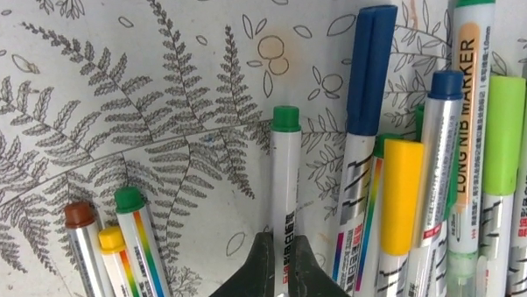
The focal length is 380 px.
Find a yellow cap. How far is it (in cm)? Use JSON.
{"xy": [402, 155], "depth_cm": 12.0}
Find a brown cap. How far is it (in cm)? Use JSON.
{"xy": [80, 218], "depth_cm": 14.3}
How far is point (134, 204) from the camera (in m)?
0.140
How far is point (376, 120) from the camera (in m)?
0.129
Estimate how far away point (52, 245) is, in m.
0.155
